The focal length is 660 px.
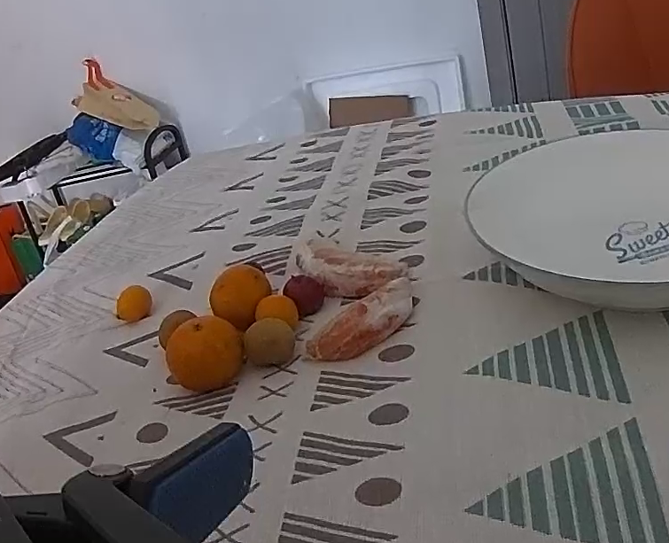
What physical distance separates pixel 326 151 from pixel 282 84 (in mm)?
1401

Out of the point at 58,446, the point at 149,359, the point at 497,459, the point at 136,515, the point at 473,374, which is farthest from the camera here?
the point at 149,359

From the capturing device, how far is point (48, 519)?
84 mm

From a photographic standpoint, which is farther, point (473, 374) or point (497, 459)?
point (473, 374)

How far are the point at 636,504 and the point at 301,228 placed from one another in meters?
0.33

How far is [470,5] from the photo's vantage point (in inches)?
67.39

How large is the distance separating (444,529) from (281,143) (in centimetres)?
55.3

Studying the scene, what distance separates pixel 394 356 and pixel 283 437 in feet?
0.24

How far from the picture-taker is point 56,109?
2197 millimetres

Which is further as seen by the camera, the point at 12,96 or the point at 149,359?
the point at 12,96

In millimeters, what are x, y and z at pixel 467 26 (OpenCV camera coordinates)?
(355, -693, 1744)

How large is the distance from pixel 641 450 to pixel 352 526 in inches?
4.70

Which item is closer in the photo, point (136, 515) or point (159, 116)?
point (136, 515)

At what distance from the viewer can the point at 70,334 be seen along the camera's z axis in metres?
0.45

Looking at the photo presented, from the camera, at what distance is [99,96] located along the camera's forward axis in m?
2.01

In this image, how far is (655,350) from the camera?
0.935 feet

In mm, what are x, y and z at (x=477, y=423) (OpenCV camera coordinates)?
(61, 67, 278)

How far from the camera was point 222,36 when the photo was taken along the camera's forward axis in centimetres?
194.0

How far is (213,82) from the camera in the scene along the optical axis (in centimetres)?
202.3

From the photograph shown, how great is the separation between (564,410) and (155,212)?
1.543 feet

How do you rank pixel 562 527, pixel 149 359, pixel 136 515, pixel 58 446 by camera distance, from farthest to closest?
pixel 149 359 → pixel 58 446 → pixel 562 527 → pixel 136 515

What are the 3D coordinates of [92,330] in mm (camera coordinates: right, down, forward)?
(-173, 41, 445)

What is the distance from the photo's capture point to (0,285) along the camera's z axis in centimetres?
247.1
